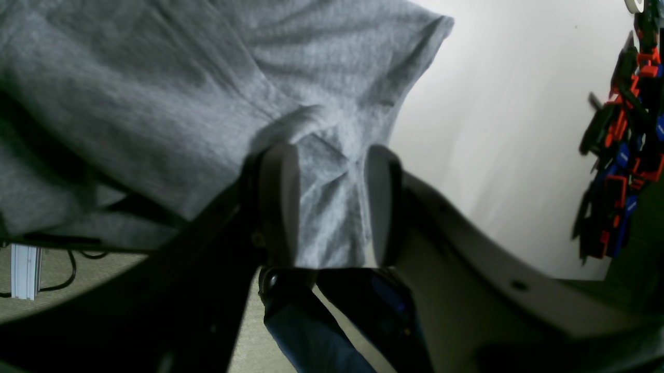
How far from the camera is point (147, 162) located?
15.7 centimetres

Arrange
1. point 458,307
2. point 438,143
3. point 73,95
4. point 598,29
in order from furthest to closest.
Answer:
point 598,29 > point 438,143 > point 73,95 > point 458,307

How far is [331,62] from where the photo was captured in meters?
0.214

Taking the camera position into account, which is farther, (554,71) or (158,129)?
(554,71)

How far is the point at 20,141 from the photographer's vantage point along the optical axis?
0.460 feet

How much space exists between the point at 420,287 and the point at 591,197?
639 millimetres

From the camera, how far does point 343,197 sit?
0.247m

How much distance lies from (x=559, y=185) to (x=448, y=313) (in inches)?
21.10

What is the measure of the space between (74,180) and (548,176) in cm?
56.3

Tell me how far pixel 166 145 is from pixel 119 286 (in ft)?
0.405

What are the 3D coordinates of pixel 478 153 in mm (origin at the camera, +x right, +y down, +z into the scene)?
(176, -41, 345)

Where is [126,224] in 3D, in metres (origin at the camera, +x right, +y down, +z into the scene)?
(-0.114, 0.021, 0.156)

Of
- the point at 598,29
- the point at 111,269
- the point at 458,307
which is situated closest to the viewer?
the point at 458,307

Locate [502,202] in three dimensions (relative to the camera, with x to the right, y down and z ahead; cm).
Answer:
(23.8, 2.1, 39.7)

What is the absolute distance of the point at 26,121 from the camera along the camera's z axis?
5.48 inches

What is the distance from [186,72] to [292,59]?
2.71 inches

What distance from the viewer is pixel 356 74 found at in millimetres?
231

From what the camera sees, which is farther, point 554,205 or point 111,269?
point 111,269

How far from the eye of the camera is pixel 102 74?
14.5 centimetres

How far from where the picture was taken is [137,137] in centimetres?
15.3

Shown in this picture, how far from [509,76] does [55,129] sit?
42.5 centimetres

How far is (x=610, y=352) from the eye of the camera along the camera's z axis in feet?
0.128

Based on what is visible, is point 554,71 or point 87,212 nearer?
point 87,212
